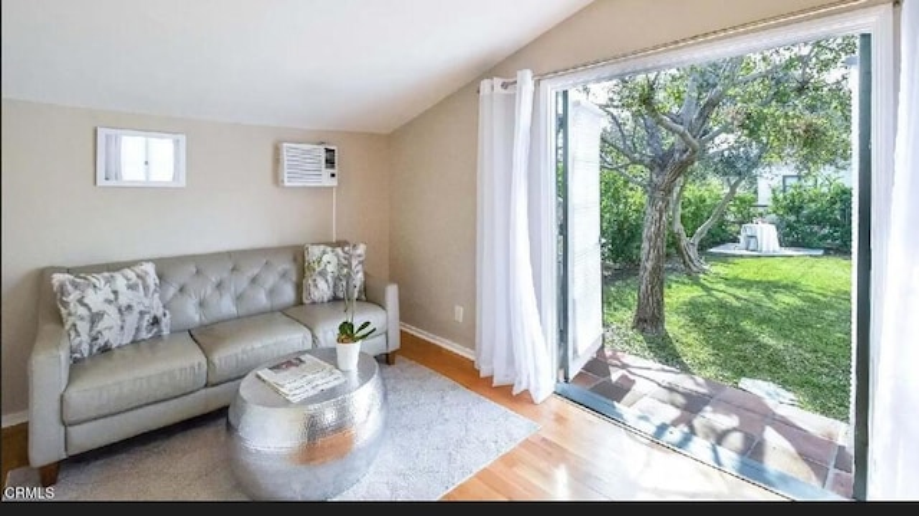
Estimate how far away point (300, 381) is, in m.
1.99
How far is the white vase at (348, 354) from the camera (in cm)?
208.4
